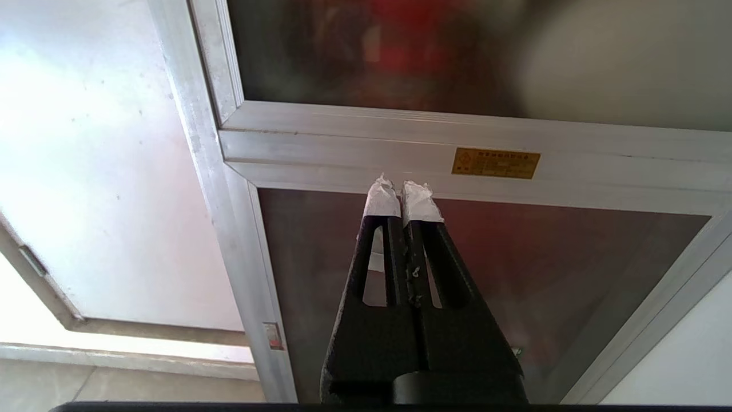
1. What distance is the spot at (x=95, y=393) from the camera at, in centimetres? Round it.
106
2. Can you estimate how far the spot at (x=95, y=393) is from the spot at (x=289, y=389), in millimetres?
699
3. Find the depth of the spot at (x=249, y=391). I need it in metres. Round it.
1.04
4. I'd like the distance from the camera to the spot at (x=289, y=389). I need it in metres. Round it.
0.78
